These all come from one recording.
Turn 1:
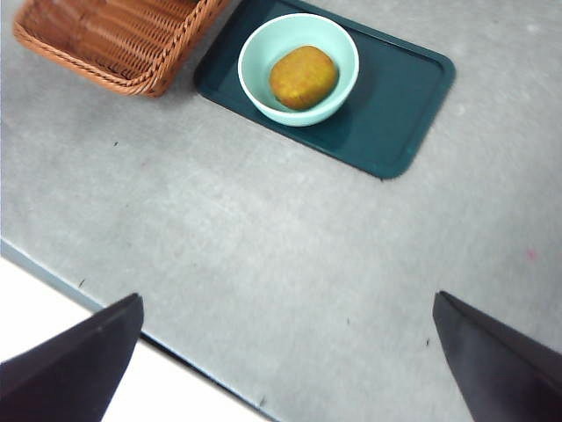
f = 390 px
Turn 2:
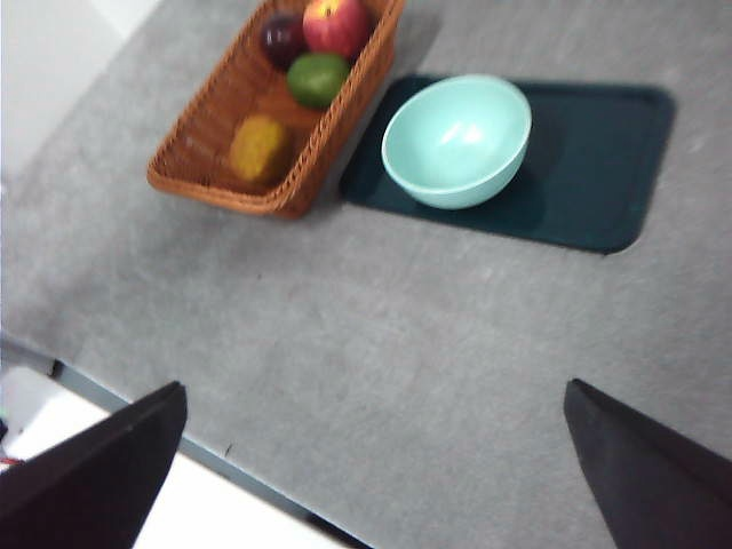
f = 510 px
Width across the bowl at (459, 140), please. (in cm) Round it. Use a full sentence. From the image, the width of the bowl at (459, 140) is estimated at 12cm.
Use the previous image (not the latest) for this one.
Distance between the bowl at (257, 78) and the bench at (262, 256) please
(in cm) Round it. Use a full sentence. The bench at (262, 256) lies at a distance from the bowl at (257, 78) of about 19cm.
